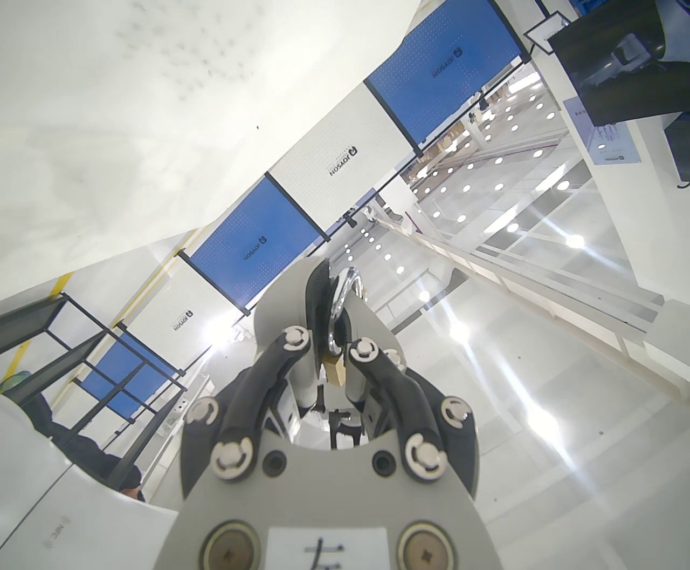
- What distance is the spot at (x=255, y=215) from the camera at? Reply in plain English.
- 3.31 m.
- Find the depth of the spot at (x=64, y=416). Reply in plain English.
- About 4.94 m from the camera.
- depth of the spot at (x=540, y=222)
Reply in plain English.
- The spot at (x=540, y=222) sits about 7.38 m away.
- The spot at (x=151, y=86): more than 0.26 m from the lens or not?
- Nope
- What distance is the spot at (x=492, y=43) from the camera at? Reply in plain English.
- I'd estimate 2.54 m.
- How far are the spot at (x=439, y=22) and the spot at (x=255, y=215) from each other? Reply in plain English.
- roughly 2.91 m
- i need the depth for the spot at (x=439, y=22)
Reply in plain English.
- 2.50 m, roughly.
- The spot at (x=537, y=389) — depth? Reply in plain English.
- 6.55 m from the camera.
